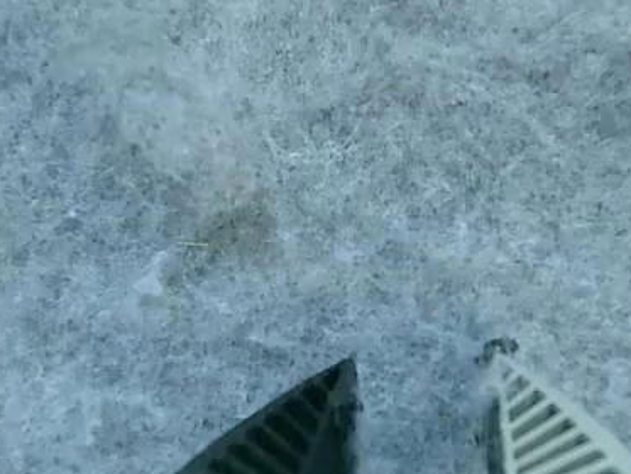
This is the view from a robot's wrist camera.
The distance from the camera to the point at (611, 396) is 12.0 centimetres.
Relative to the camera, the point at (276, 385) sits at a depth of 13.7 centimetres.
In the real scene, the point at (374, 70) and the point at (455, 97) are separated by 1.6 centimetres, point to point.
